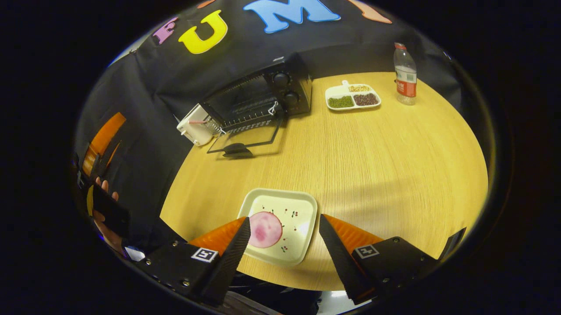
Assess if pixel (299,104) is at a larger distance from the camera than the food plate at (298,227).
Yep
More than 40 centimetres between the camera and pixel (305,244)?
Nope
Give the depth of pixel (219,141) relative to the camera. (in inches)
17.4 inches
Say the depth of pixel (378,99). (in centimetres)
26.7 centimetres
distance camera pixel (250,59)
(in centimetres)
46.6 centimetres
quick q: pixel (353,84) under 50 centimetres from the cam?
Yep
